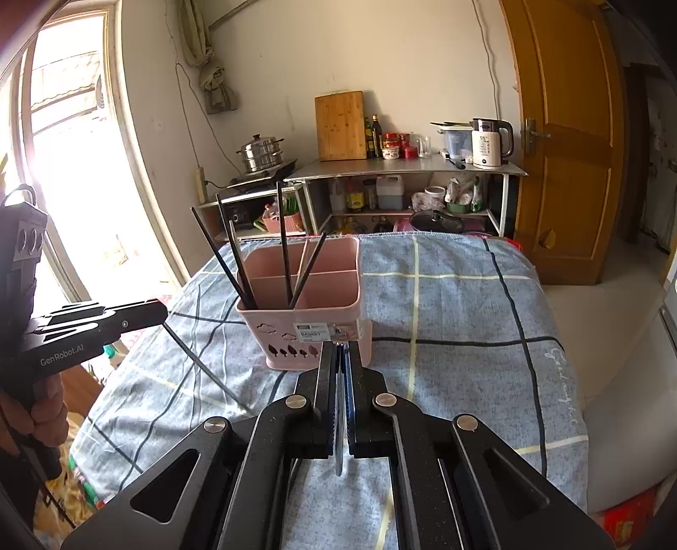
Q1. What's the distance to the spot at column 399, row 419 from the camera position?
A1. 6.8cm

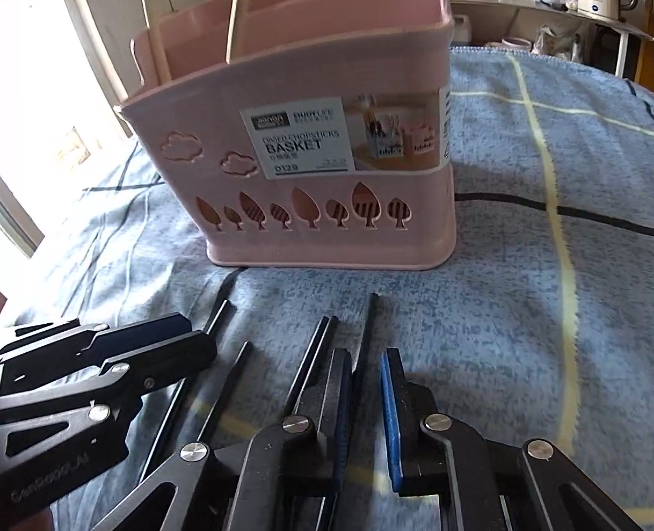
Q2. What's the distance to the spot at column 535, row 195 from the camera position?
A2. 16.1cm

